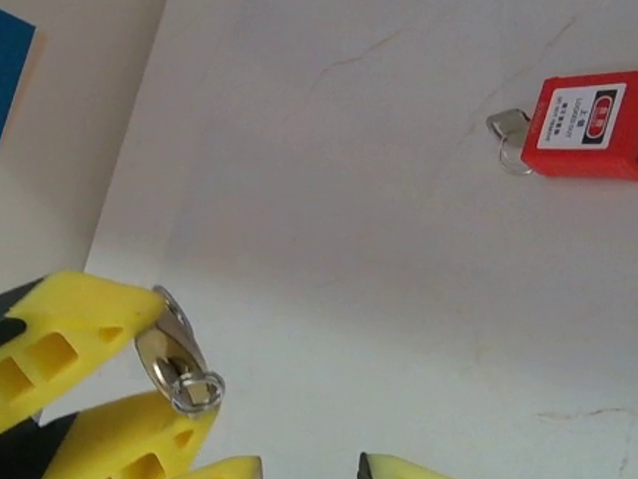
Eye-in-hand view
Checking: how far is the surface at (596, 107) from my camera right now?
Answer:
I'd say 23.4 centimeters.
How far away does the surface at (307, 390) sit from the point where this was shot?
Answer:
Approximately 34.1 centimeters.
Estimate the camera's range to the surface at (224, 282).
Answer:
I'd estimate 44.9 centimeters.
